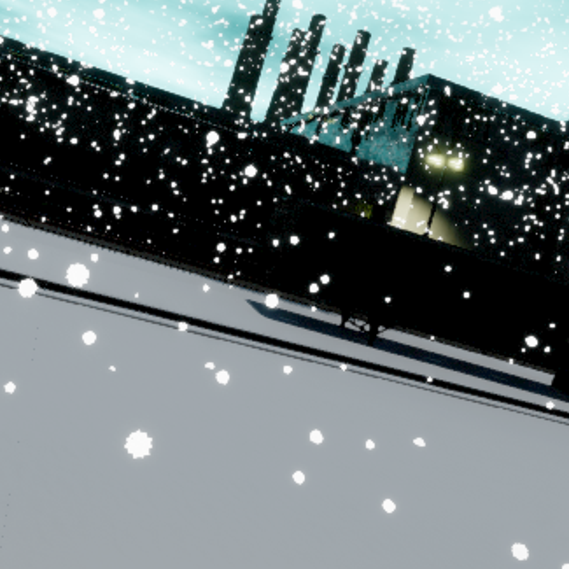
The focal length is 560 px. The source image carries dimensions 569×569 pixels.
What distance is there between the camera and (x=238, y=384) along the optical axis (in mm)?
10561

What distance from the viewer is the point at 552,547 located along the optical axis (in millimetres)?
8492

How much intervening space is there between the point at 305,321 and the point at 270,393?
851 cm

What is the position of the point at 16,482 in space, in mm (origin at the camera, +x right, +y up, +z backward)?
(-2424, -1742, -5111)

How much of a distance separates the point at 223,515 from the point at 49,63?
42.6m

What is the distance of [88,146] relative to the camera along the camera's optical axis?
25.4 meters

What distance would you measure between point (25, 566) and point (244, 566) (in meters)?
1.89

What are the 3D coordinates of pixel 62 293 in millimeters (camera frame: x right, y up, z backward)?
(-5043, -178, -12284)

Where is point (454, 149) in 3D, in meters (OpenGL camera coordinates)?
(11.69, 9.74, -40.49)

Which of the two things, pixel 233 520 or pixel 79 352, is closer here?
pixel 233 520

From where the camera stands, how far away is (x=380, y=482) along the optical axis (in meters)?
8.45

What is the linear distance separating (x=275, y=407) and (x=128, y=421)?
328 centimetres

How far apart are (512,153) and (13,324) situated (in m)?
40.1

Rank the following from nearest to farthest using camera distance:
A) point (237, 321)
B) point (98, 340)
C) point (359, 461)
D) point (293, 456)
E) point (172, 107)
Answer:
point (293, 456) < point (359, 461) < point (98, 340) < point (237, 321) < point (172, 107)

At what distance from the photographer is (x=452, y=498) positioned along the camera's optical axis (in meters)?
8.89

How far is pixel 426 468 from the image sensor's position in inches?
384

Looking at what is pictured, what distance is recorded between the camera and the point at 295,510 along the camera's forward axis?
6.69 metres

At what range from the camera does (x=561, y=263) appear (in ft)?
139

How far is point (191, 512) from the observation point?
5.83 meters

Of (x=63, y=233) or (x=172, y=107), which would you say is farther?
(x=172, y=107)

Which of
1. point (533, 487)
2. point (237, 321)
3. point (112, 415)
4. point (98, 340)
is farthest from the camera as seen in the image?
point (237, 321)

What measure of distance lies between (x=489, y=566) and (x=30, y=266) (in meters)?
10.6

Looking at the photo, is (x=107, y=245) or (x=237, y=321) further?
(x=107, y=245)
